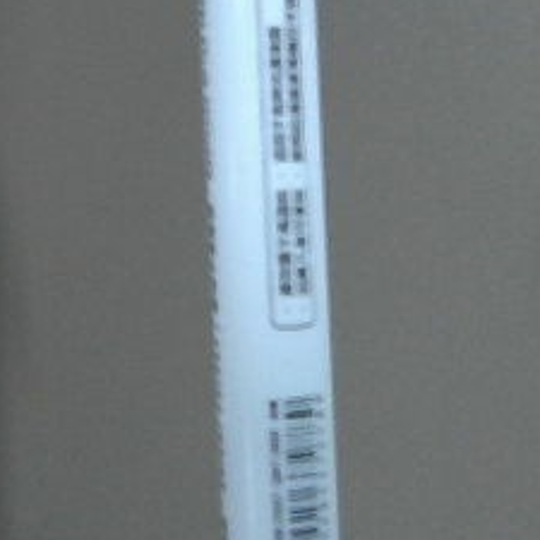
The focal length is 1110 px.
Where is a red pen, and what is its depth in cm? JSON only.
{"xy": [262, 188], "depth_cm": 13.3}
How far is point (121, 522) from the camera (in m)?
0.242
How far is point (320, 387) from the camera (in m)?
0.136
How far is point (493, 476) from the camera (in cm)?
25.3
